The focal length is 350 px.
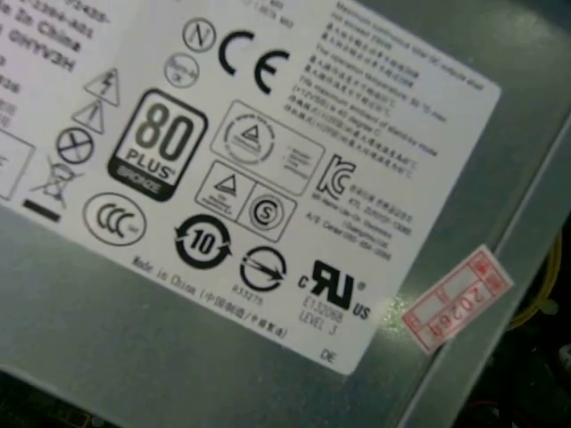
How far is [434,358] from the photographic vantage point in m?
0.047

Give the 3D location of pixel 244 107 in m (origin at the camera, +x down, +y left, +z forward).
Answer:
(-0.014, 0.005, 0.044)

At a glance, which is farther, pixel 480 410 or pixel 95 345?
pixel 480 410

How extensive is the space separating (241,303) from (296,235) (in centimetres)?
1.1

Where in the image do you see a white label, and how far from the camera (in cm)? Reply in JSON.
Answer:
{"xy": [251, 160], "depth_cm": 4.4}

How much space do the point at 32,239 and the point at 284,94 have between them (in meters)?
0.036

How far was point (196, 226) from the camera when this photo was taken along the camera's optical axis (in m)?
0.044

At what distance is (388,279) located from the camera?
46 millimetres

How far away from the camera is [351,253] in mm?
45

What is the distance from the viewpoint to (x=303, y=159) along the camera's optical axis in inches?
1.74

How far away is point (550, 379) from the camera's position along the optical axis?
0.204 metres

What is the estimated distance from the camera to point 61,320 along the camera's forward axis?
44mm

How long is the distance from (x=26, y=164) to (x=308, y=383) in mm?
45

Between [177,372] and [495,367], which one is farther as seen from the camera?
[495,367]

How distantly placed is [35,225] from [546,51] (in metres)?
0.069

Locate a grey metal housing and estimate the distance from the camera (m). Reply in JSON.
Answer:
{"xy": [135, 358], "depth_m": 0.044}

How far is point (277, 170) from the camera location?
0.044 metres

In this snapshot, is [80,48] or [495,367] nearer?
[80,48]

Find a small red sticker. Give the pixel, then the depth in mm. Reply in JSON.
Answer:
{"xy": [455, 299], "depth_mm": 46}

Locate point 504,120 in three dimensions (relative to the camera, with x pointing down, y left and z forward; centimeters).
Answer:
(-1.3, -2.8, 4.5)
